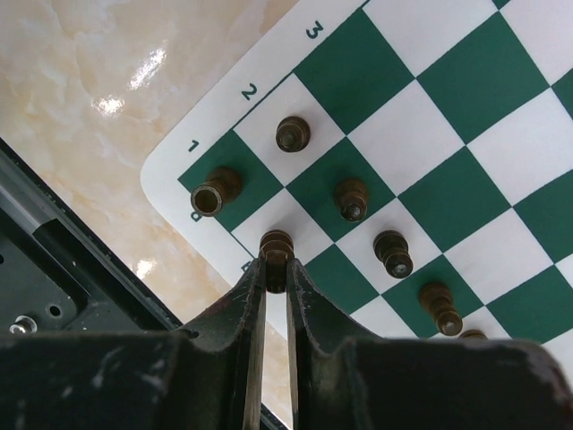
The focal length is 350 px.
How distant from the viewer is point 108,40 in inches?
6.16

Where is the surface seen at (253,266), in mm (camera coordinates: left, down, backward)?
(12, 18, -130)

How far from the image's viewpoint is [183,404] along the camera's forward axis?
3.8 centimetres

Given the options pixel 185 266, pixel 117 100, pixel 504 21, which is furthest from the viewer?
pixel 185 266

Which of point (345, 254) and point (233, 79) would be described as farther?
point (345, 254)

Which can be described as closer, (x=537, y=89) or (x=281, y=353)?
(x=537, y=89)

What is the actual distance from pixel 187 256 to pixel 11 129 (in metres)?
0.109

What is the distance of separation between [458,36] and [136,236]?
0.582 ft

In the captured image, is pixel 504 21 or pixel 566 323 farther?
pixel 566 323

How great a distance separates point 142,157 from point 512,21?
17.1cm

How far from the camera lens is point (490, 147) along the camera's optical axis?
0.502 ft

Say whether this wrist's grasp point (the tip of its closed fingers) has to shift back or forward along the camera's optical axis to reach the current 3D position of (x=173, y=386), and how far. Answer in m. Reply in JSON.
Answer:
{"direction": "back", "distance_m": 0.115}

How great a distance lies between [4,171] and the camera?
187 mm

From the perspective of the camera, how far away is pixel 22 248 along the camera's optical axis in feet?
0.613

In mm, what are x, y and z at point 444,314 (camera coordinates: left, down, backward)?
(-71, 43, -156)

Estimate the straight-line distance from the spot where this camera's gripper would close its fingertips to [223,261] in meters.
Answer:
0.046

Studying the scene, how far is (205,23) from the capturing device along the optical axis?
0.493 ft

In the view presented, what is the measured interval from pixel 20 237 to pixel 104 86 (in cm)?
9.7

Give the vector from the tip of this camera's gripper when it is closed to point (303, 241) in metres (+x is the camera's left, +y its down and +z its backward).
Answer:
(-0.012, -0.008, -0.027)

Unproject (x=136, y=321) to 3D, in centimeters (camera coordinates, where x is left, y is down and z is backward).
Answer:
(8.8, 6.0, -20.4)

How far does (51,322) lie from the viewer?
0.654ft

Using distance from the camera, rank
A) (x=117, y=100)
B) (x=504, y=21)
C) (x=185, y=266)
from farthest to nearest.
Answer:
(x=185, y=266)
(x=117, y=100)
(x=504, y=21)

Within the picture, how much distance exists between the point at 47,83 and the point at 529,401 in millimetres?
208

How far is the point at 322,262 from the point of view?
179 mm

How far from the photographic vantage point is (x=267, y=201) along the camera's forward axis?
6.76 inches

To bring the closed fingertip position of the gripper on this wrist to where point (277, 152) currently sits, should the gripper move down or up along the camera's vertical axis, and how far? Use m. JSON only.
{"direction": "up", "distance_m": 0.051}

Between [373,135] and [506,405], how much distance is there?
0.455ft
